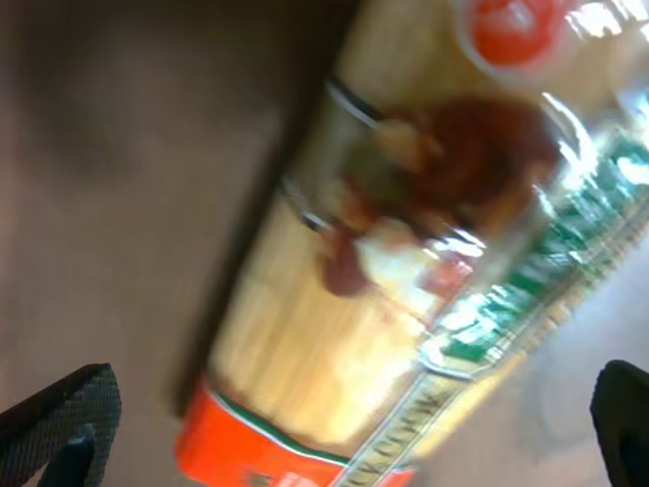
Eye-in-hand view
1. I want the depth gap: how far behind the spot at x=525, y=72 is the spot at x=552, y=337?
7.1 centimeters
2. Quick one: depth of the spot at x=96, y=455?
9.4 centimeters
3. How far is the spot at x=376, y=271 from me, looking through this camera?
10.4 centimeters
